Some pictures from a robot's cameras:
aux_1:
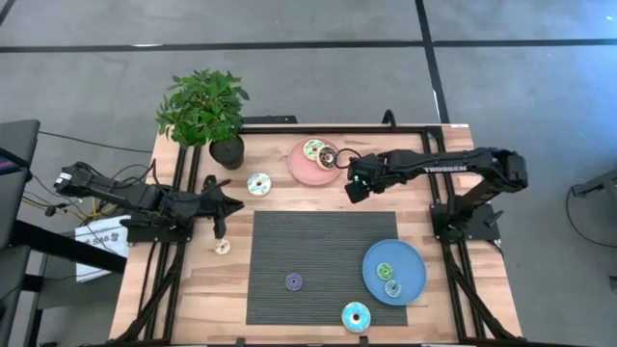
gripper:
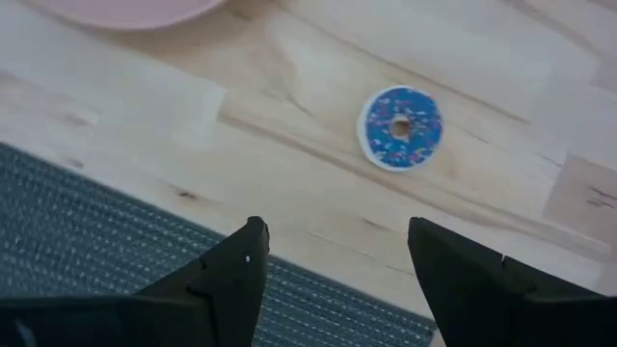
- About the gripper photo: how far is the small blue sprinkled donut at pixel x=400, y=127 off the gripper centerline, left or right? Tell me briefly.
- That's 1.6 inches to the right.
